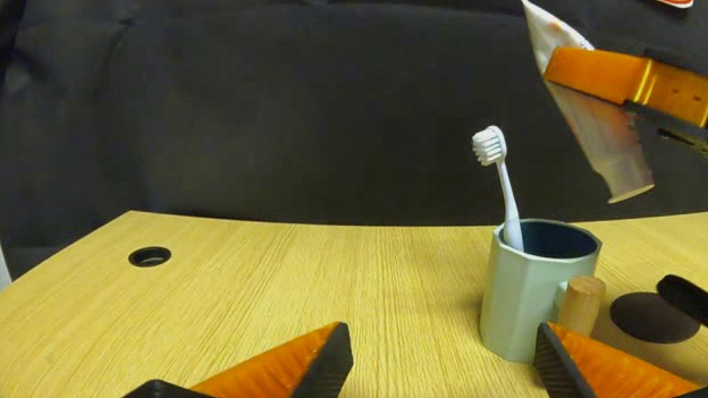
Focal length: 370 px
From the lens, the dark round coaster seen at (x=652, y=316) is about 24.1 centimeters away.
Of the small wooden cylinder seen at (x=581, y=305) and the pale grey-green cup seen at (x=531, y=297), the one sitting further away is the pale grey-green cup.
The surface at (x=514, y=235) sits 22.6 centimeters from the camera.
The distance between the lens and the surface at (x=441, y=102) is 41.8 centimeters.
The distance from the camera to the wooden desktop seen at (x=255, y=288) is 35.3 centimeters.
